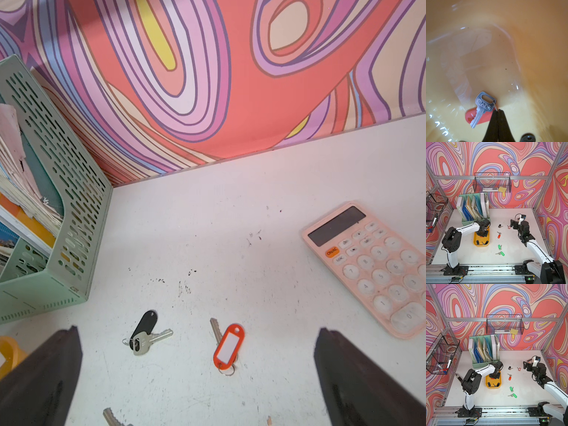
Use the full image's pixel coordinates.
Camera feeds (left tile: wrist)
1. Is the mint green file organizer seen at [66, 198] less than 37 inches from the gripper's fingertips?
yes
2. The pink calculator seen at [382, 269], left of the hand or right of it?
right
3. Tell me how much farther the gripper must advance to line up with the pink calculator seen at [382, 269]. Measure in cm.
approx. 15.9 centimetres
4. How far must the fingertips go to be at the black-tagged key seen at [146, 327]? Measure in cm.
approx. 27.0 centimetres
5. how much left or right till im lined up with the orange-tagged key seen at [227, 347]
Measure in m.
0.028 metres right
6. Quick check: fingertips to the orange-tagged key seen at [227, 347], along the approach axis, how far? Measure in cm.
approx. 12.5 centimetres
